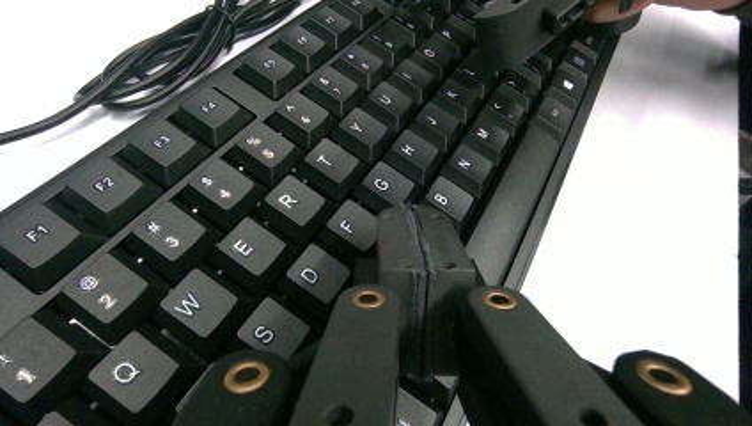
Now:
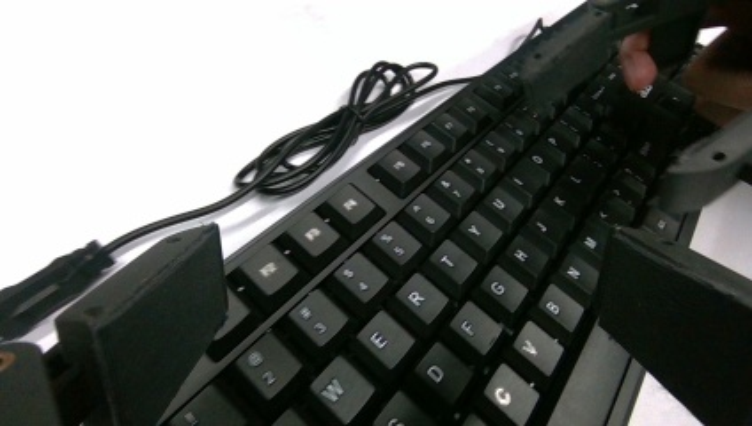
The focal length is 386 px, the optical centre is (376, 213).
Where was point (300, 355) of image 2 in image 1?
[146, 273]
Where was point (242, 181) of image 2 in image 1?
[85, 98]
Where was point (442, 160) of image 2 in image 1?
[323, 58]
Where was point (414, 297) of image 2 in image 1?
[285, 200]
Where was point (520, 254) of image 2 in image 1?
[407, 149]
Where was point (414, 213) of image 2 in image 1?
[287, 114]
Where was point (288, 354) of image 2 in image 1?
[130, 272]
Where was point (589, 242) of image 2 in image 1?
[482, 133]
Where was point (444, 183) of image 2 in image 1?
[322, 81]
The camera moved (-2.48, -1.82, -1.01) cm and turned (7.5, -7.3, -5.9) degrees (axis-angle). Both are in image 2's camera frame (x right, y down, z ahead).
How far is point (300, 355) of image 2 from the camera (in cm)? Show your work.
Same point in image 1: (146, 273)
Lens distortion: small
Without the rotation = (146, 273) rotated by (-7.5, 7.3, 5.9) degrees = (196, 299)
Parallax in x = 196 - 300 = -104 px
Pixels from centre = 196 - 376 = -180 px
Depth = (focal length * move right - pixels from centre * move ahead) / parallax = (386 * (-2.48) - (-180) * (-1.01)) / (-104) = (-957.28 - 181.8) / (-104) = -1139.08 / (-104) = 11.0 cm
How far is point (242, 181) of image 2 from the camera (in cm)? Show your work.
Same point in image 1: (85, 98)
Lens distortion: small
Without the rotation = (85, 98) rotated by (-7.5, 7.3, 5.9) degrees = (172, 134)
Parallax in x = 172 - 242 = -70 px
Pixels from centre = 172 - 376 = -204 px
Depth = (focal length * move right - pixels from centre * move ahead) / parallax = (386 * (-2.48) - (-204) * (-1.01)) / (-70) = (-957.28 - 206.04) / (-70) = -1163.32 / (-70) = 16.6 cm
